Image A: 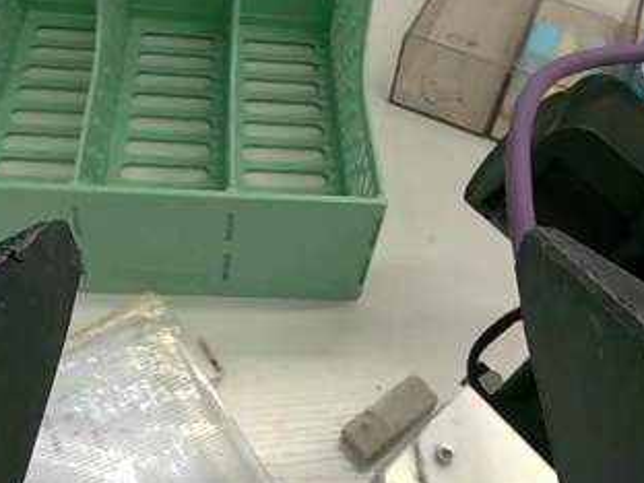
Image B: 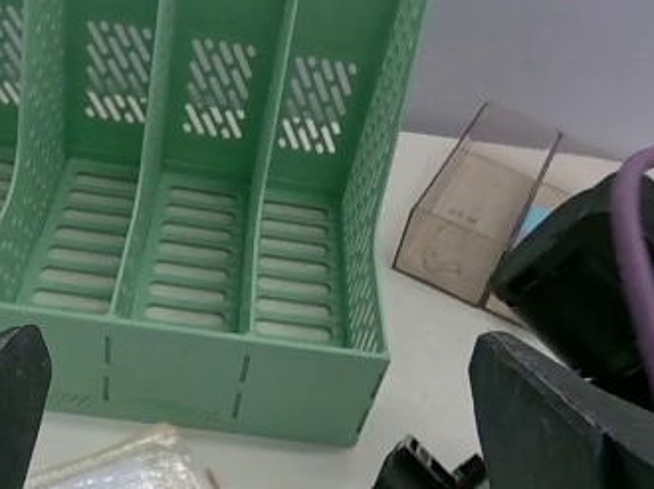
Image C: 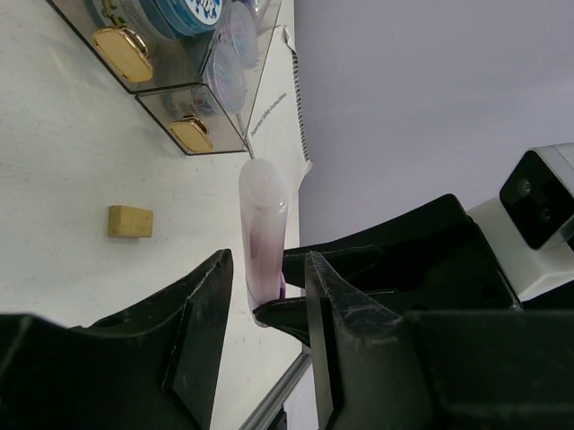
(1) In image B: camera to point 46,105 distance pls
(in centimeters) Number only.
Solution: 55.4
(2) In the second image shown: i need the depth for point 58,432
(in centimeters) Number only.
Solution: 46.4
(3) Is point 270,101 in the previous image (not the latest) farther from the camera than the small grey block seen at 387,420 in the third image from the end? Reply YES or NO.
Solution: YES
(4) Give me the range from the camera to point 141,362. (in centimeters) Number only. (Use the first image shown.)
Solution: 44.8
